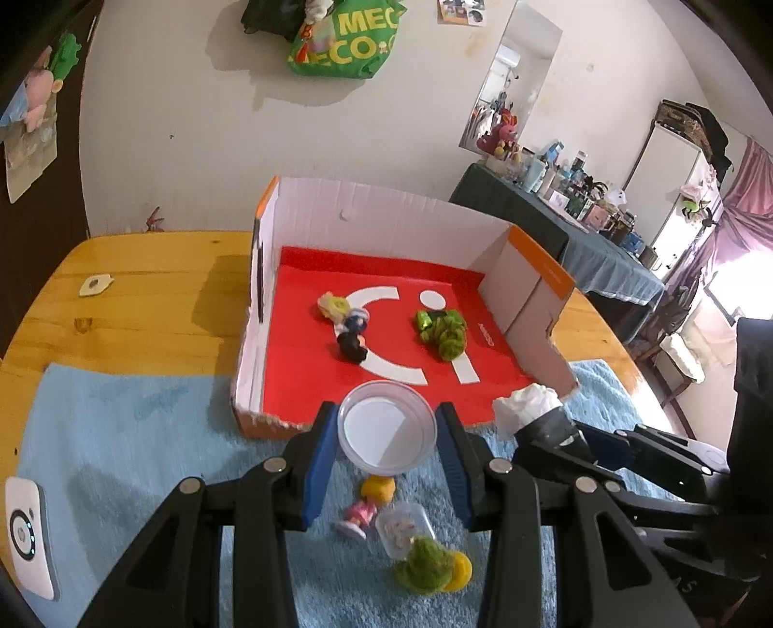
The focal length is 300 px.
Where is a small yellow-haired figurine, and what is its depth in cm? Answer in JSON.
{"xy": [334, 308], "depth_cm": 26.9}
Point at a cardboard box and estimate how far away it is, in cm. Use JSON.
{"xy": [524, 289], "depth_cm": 30.6}
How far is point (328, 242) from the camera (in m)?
0.300
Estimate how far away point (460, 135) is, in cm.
106.2
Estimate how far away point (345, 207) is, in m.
0.277
